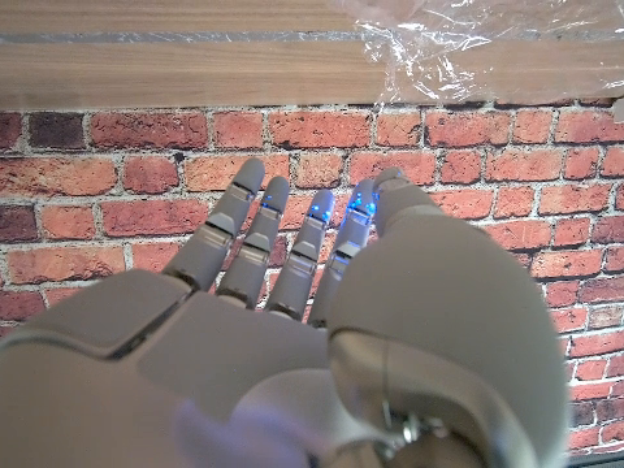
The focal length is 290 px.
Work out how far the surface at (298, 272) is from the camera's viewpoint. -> approximately 4.8 inches
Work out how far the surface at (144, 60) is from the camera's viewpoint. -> approximately 11.7 inches
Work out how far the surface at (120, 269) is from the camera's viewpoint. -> approximately 20.4 inches
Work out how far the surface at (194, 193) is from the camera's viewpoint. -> approximately 20.4 inches
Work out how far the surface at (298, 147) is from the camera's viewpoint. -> approximately 21.0 inches
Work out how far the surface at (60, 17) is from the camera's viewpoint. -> approximately 8.4 inches
